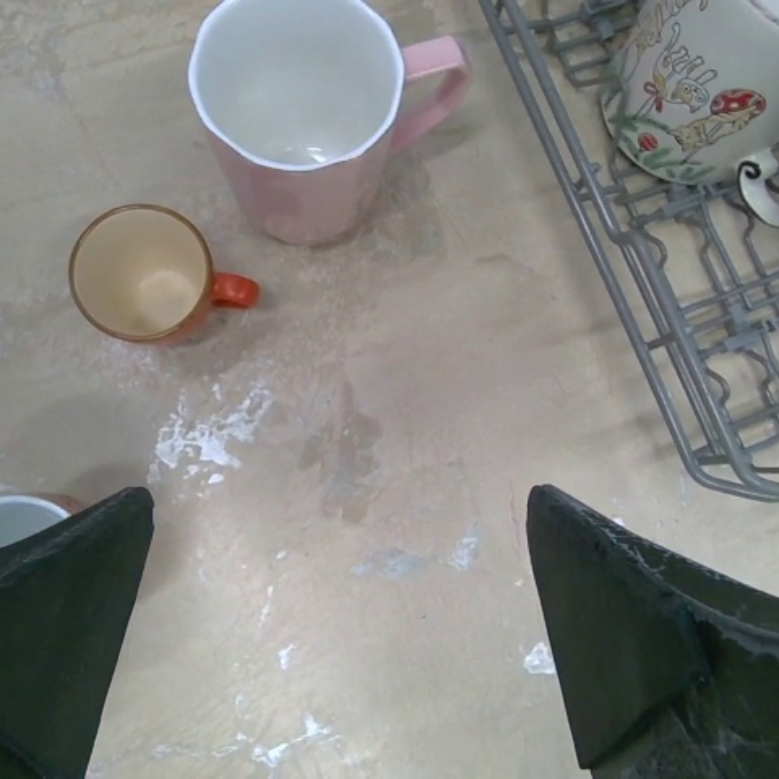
> If I nudge the lettered pink mug at (297, 81) closer to the orange cup at (146, 284), which way does it travel in the photo, left or right?
Left
> For an arm entering from the left edge of the camera's view, which of the lettered pink mug at (297, 81) or the orange cup at (146, 284) is first in line?
The orange cup
> Should someone behind the camera, looking the same way, grab the dish rack at (752, 320) with their right or left hand to avoid reaching across their body?
Right
